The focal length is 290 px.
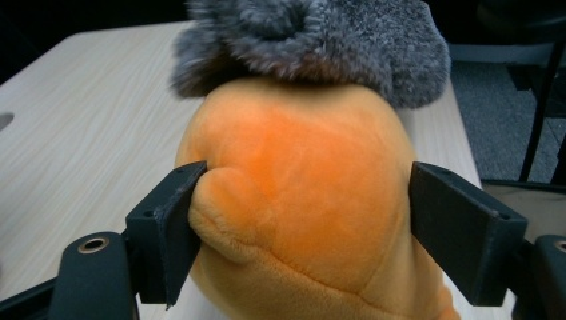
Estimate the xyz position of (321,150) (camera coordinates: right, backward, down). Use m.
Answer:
(0.011, -0.082, -0.003)

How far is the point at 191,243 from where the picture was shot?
0.257 ft

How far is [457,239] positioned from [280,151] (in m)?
0.051

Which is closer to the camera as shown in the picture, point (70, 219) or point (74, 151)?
point (70, 219)

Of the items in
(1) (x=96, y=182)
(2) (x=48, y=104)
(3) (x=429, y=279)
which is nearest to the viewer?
(3) (x=429, y=279)

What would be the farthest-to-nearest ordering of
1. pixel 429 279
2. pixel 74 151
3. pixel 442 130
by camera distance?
pixel 74 151 > pixel 442 130 > pixel 429 279

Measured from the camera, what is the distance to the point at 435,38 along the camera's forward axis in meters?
0.166

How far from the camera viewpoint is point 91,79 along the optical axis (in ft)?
1.290

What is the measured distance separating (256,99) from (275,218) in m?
0.038

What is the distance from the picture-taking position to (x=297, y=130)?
0.279 feet

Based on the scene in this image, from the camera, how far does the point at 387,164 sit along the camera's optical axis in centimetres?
8.6

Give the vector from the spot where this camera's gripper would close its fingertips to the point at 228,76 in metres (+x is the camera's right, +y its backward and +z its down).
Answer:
(-0.033, -0.013, -0.044)

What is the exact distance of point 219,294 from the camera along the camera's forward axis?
85mm

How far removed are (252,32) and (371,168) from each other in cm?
6.8

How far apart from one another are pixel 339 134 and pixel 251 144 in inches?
1.02

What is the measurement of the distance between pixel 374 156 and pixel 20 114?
1.497 ft

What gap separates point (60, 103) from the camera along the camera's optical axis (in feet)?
1.191

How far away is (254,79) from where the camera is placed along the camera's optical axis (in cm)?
10.2

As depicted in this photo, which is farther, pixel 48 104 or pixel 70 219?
pixel 48 104

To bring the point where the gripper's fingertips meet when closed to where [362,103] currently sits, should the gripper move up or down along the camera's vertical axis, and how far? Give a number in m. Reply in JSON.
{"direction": "up", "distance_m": 0.027}

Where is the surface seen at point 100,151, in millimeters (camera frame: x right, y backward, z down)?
(-180, -284, -9)

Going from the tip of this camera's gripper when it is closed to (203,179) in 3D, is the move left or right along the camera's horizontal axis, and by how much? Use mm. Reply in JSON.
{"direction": "left", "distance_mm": 31}

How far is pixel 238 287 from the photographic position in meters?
0.081

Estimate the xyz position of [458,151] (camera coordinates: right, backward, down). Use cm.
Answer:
(13.0, -21.3, -0.7)

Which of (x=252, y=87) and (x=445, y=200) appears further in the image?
(x=252, y=87)

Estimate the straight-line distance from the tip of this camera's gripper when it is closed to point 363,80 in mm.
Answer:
50
